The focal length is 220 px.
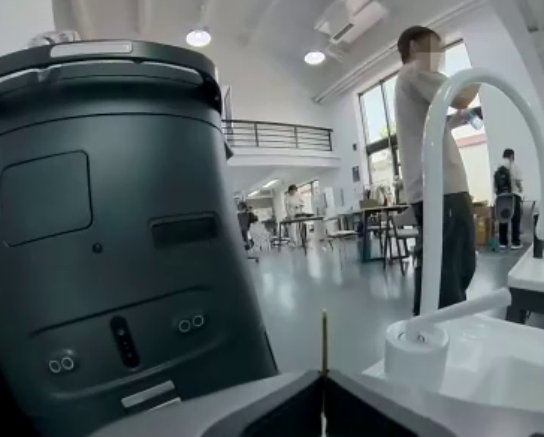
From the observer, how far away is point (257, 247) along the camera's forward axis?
17.451 feet

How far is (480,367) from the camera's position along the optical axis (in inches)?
7.03

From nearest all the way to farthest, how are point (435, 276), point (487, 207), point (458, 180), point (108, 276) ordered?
1. point (435, 276)
2. point (108, 276)
3. point (458, 180)
4. point (487, 207)

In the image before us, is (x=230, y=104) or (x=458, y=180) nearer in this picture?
(x=458, y=180)

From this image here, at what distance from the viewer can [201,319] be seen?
0.380 m

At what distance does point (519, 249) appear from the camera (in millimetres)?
2177

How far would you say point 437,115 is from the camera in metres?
0.142

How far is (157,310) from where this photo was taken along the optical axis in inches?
13.56

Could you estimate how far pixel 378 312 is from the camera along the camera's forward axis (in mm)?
1530

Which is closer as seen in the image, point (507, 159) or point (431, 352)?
point (431, 352)

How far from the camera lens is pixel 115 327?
30.8 centimetres

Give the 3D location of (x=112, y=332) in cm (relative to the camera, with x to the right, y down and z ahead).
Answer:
(-26.1, 16.6, 30.3)

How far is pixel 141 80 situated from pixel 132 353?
456mm

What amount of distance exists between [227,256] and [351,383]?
1.236 feet

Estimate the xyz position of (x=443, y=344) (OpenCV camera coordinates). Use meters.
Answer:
(0.126, 0.092, 0.120)

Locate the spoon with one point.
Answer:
[323, 338]

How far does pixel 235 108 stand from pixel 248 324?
588.3cm

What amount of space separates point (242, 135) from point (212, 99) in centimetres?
536.0
